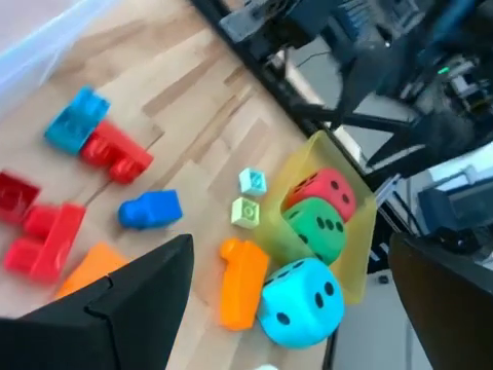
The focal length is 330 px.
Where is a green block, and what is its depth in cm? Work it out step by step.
Position in the image: (314, 220)
Edge pixels: (300, 203), (341, 250)
Size in the image = √((341 - 300)² + (250 - 203)²) = 62 px
True size ≈ 8.4 cm
Depth = focal length · true size / size in the image = 330 · 8.4 / 62 = 44.7 cm
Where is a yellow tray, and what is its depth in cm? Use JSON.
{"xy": [318, 154], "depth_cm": 67.7}
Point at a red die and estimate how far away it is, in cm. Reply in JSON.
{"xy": [326, 185], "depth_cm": 49.6}
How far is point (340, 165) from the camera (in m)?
0.68
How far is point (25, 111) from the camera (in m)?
0.32
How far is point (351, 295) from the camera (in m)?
0.45
